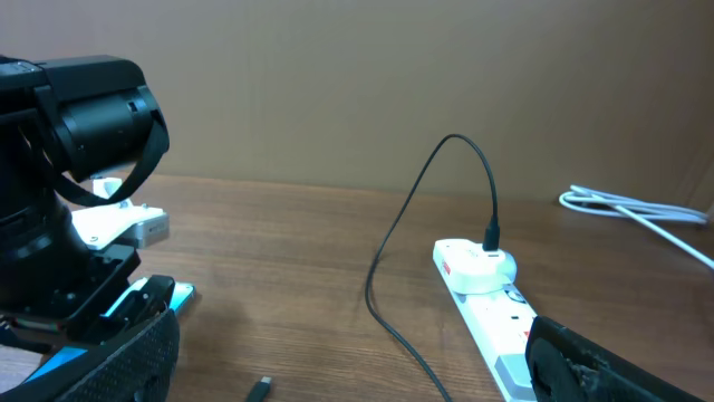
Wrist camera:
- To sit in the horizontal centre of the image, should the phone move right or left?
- right
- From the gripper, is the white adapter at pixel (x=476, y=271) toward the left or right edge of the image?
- right
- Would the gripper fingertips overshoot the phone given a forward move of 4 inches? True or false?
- false
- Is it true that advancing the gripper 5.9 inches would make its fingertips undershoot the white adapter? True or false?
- true
